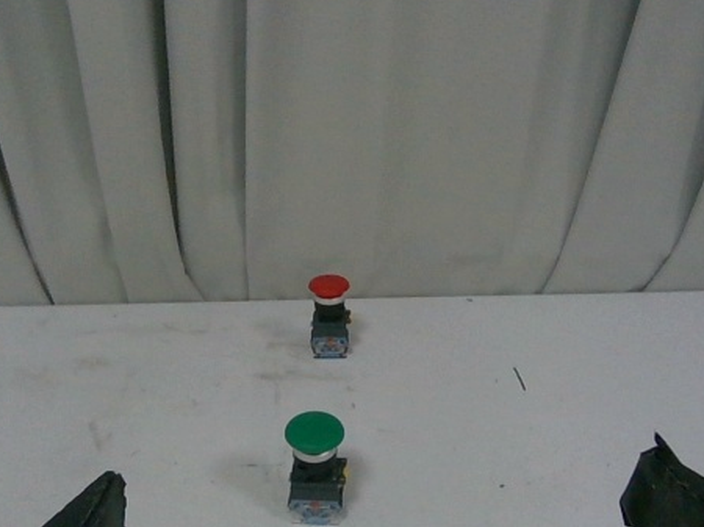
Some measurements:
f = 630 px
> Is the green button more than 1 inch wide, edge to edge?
Yes.
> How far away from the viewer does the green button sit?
Roughly 15.6 inches.
